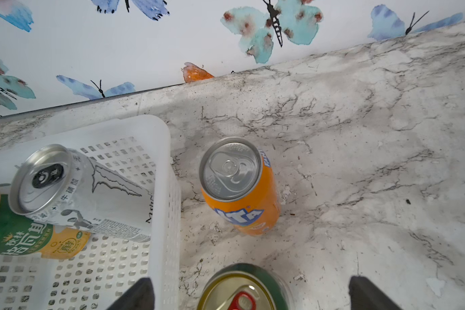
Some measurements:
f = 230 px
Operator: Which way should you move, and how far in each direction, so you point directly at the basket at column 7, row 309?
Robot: 278 millimeters left, 169 millimeters down
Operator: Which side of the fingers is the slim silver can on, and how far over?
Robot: 135 millimeters left
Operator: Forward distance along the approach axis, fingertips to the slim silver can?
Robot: 78 millimeters
